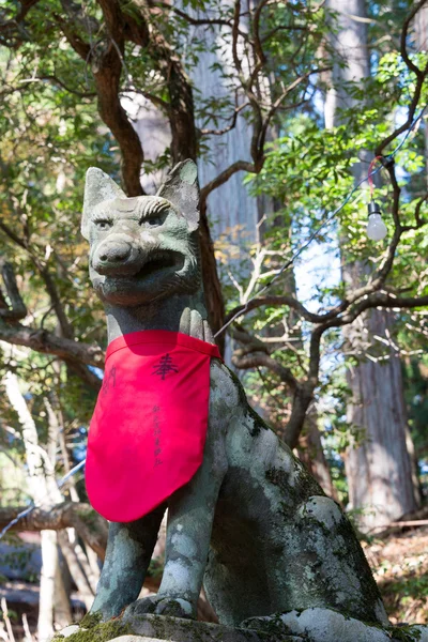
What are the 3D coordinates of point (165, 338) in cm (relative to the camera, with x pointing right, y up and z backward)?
(-17, -6, -310)

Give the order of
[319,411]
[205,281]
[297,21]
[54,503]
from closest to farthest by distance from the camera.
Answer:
[205,281]
[54,503]
[319,411]
[297,21]

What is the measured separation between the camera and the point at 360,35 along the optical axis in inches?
562

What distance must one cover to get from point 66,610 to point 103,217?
7948 mm

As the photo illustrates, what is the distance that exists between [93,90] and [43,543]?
5.41 metres

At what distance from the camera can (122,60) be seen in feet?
19.2

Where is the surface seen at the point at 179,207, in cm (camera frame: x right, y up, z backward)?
(-13, 42, -329)

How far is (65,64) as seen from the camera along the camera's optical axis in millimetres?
8047

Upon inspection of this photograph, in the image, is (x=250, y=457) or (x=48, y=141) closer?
(x=250, y=457)

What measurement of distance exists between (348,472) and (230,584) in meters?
10.4

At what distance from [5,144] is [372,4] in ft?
34.7

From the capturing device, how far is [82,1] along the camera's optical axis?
6598 millimetres

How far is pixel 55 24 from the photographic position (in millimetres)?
6867

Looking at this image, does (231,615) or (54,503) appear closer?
(231,615)

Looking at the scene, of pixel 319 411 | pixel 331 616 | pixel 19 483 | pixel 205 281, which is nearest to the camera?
pixel 331 616

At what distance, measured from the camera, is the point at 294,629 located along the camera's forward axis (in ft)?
9.30

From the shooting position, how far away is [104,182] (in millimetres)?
3363

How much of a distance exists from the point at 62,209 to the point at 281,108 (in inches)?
112

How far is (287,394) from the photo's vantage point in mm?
9828

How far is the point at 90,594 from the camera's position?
957 centimetres

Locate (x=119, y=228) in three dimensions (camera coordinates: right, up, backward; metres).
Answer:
(-0.33, 0.32, -3.05)

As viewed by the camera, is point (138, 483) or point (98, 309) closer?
point (138, 483)

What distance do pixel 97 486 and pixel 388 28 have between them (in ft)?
41.3
